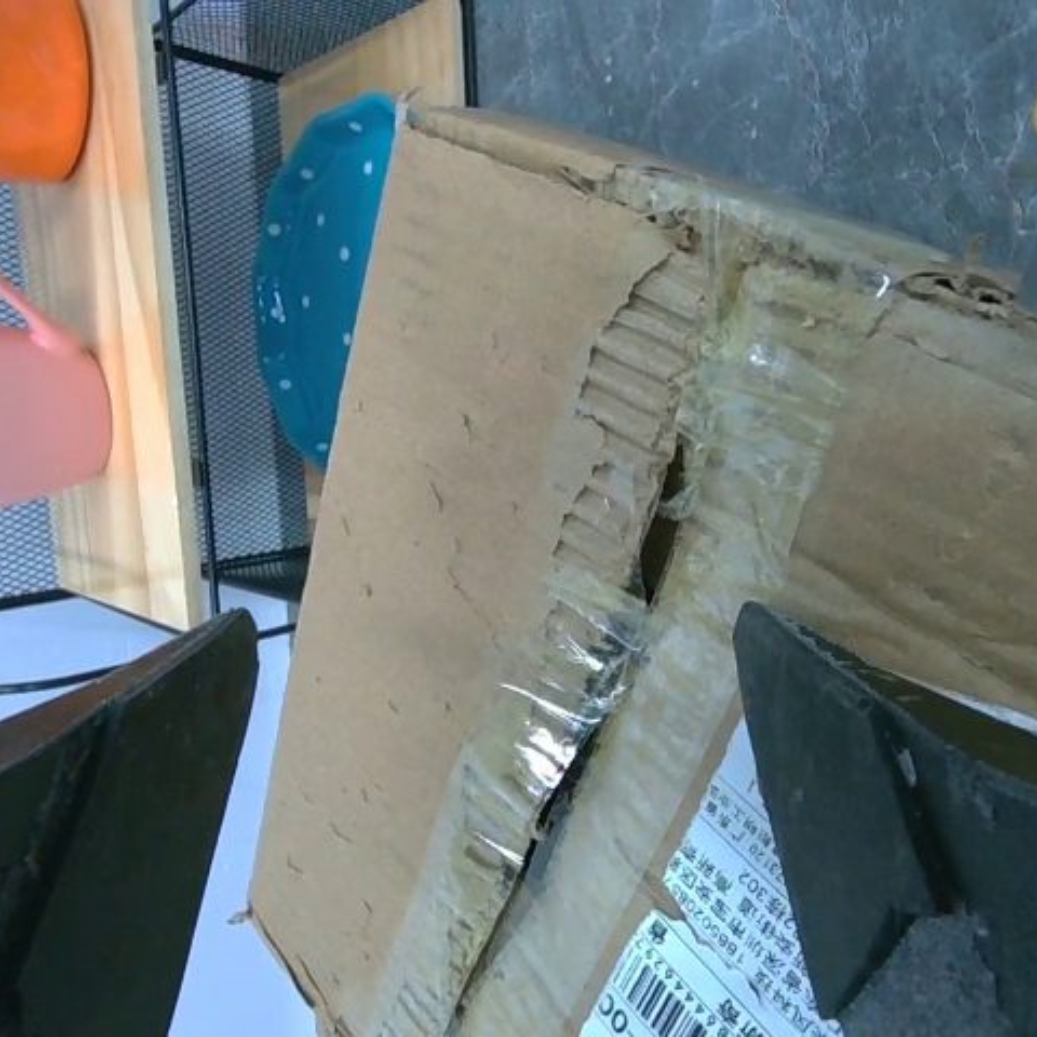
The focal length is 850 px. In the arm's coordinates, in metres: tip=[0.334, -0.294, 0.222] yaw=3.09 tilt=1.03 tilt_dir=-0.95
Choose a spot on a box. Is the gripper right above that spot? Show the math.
Box: at (655, 398)
Where the gripper would land: (586, 604)
Gap right in the image ≈ 0.015 m
Gap up in the image ≈ 0.040 m
Image right, in the arm's axes = (cos(yaw), sin(yaw)) = (cos(3.09), sin(3.09)) = (-0.999, 0.052)
Image up, in the arm's axes = (-sin(yaw), cos(yaw)) = (-0.052, -0.999)
Move = gap right × image right + gap up × image up = 0.015 × (-0.999, 0.052) + 0.040 × (-0.052, -0.999) = (-0.017, -0.039) m
Target = tip + move = (0.334, -0.294) + (-0.017, -0.039) = (0.317, -0.333) m
Length of the move = √((-0.017)² + (-0.039)²) = 0.043 m
Lined up (within 0.02 m)? 0.043 ≥ 0.02, so no
